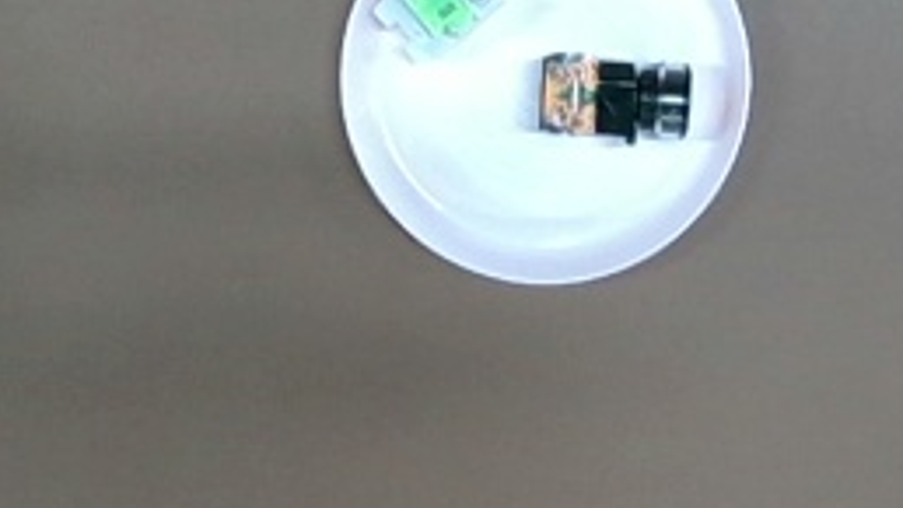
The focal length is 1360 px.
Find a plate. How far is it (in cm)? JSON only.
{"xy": [512, 201], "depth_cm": 63.4}
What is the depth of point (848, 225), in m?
0.635
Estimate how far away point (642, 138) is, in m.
0.622
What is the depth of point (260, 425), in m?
0.654
